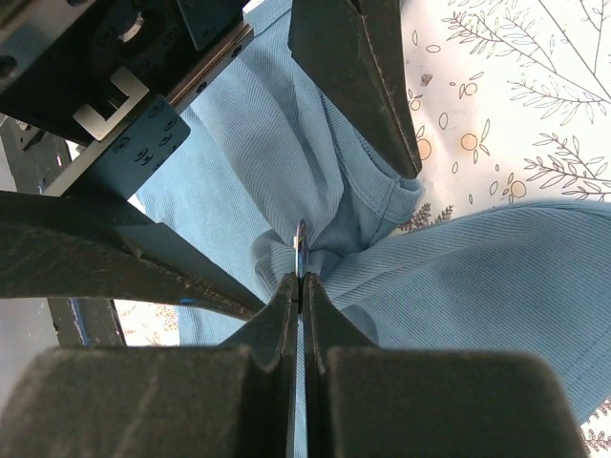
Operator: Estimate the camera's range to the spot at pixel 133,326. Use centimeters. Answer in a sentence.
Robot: Seen from the camera, the spot at pixel 133,326 lies at a depth of 35.8 cm.
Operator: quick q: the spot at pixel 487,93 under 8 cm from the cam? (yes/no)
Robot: no
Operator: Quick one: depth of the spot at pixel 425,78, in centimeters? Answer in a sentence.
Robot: From the lens, the spot at pixel 425,78 is about 20.1 cm away.
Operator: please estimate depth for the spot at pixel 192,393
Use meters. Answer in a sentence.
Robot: The camera sees the spot at pixel 192,393 at a depth of 0.032 m.
